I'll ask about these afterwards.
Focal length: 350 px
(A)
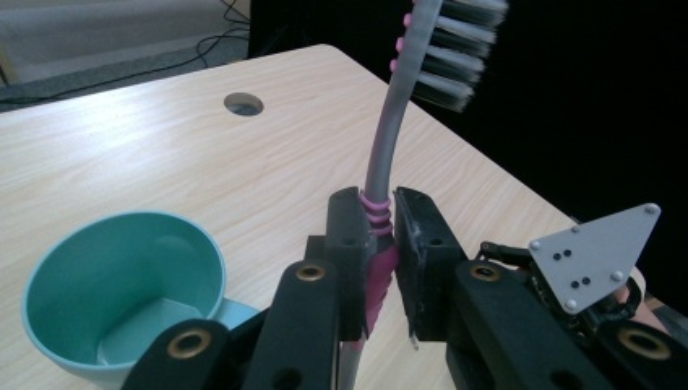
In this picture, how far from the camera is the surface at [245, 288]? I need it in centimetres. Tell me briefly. I'd estimate 29.3 centimetres.
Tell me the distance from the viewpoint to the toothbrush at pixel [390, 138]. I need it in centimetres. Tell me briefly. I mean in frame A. I'd estimate 8.8 centimetres.
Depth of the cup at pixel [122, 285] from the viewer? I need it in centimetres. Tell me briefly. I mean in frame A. Close to 22.6 centimetres.
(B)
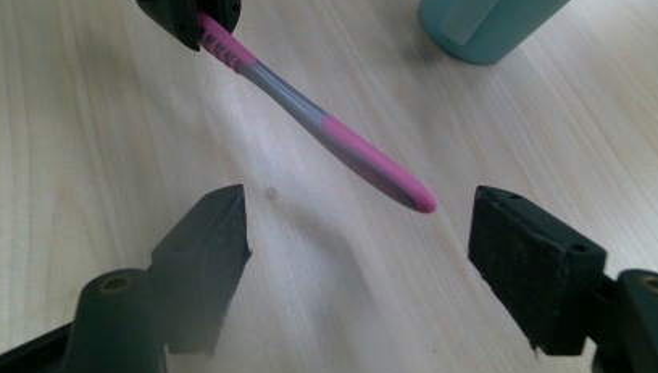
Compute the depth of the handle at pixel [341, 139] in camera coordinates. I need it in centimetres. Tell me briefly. It's 11.3 centimetres away.
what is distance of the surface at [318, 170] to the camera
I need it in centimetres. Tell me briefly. 17.0 centimetres or so.
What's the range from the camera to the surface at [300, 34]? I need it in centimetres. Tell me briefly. The camera is 20.3 centimetres from the surface at [300, 34].
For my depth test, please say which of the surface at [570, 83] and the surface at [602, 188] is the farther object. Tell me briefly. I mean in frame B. The surface at [570, 83], I'd say.
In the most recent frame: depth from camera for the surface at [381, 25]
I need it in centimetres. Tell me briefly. That's 22.1 centimetres.
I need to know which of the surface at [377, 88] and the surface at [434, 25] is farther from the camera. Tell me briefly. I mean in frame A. Probably the surface at [377, 88].
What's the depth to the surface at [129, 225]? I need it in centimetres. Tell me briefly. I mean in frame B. Around 14.1 centimetres.
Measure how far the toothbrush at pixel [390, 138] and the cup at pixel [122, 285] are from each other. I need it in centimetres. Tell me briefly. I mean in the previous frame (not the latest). I get 22.0 centimetres.
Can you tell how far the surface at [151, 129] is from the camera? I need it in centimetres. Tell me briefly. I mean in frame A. Estimated at 37.7 centimetres.
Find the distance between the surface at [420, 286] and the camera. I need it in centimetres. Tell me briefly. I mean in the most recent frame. About 15.8 centimetres.
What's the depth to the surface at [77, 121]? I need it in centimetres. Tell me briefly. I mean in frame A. Roughly 35.6 centimetres from the viewpoint.
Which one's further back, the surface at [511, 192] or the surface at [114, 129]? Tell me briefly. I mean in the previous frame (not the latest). The surface at [511, 192], I'd say.
